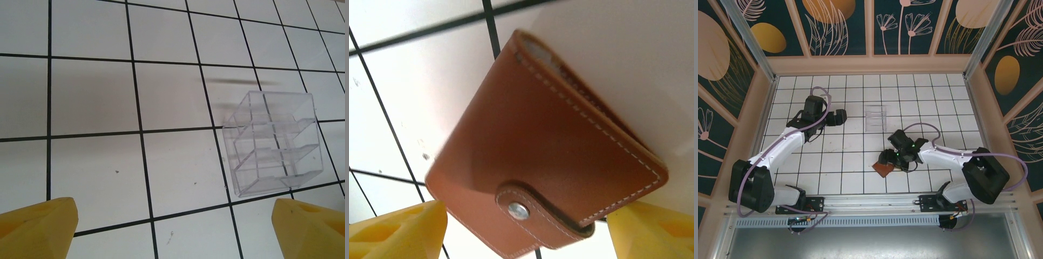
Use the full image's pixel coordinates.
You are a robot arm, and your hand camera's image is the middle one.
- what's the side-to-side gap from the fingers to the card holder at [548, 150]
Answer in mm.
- right 7 millimeters
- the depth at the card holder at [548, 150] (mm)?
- 71 millimeters
